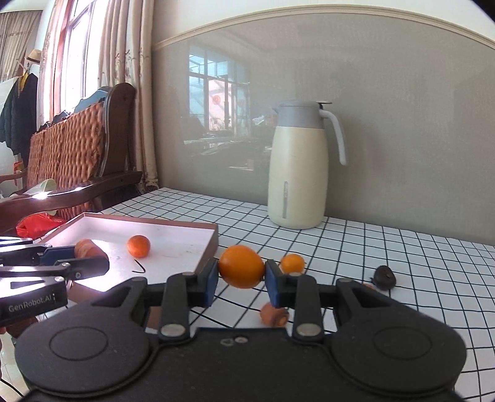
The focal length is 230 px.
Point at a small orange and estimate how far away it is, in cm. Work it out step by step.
Location: (241, 267)
Edge pixels: (222, 254), (260, 280)
Span in pixels = sqrt((260 - 222)^2 + (280 - 254)^2) = 46 px
True span: about 2.9 cm
Depth = focal length * true span / span in pixels = 230 * 2.9 / 46 = 14.5 cm
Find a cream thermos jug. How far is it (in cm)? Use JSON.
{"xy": [298, 183], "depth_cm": 46.0}
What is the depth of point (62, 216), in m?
0.809
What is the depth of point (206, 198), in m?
0.690
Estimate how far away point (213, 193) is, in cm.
75.0
